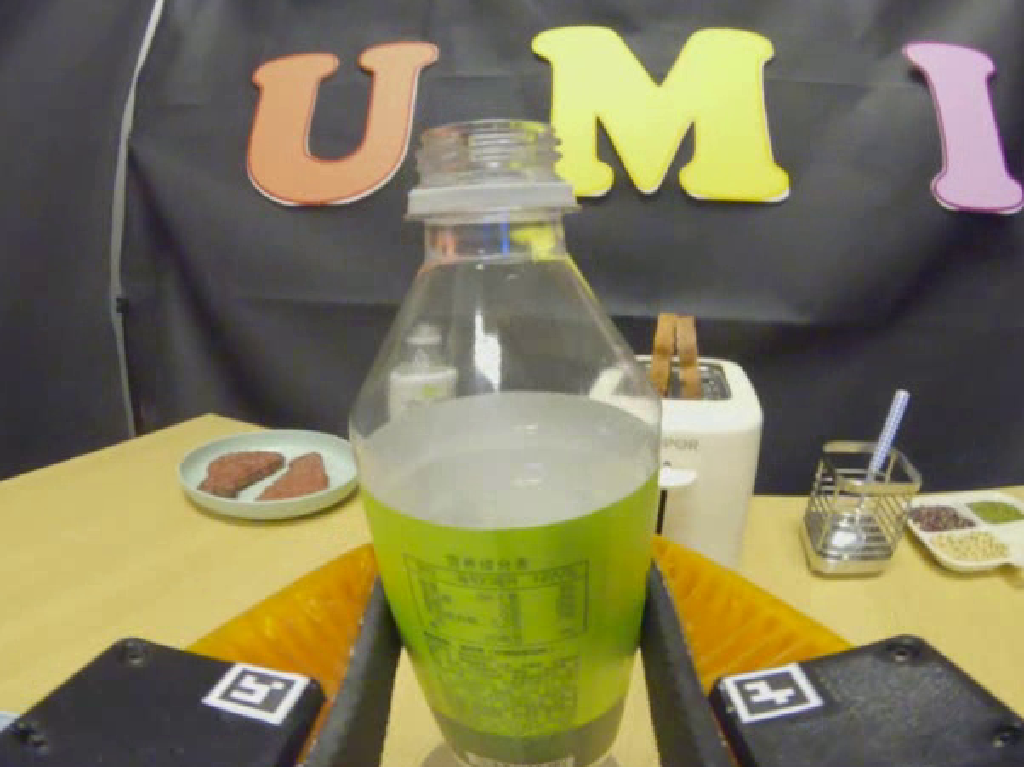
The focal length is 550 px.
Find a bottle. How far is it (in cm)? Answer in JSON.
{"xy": [506, 468], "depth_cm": 9.4}
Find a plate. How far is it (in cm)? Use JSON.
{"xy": [295, 443], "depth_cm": 64.7}
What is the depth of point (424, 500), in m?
0.096
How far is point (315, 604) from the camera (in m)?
0.104
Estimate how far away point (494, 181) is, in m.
0.105
